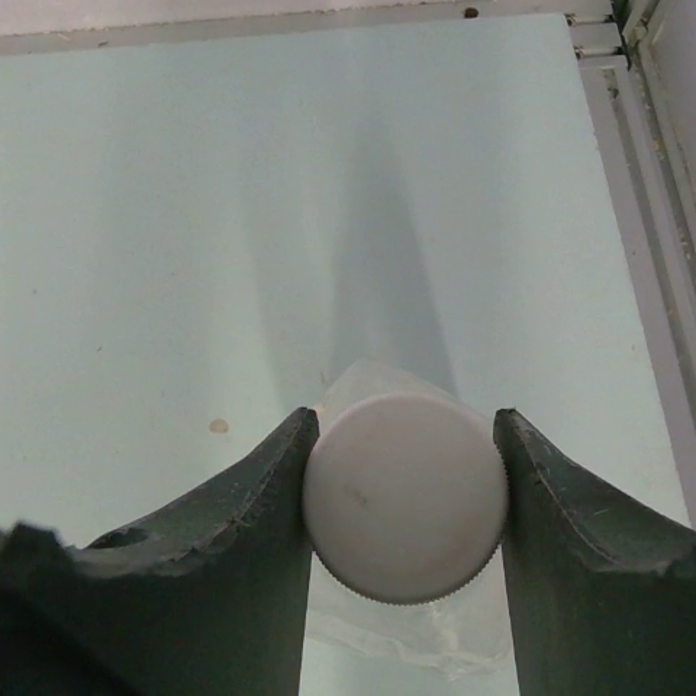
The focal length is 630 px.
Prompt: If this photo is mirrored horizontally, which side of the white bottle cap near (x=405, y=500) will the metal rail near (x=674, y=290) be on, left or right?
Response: left

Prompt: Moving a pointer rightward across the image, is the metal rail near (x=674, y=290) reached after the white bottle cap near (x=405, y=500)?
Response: yes

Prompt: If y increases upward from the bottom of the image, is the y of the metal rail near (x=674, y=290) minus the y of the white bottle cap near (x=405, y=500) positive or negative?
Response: positive

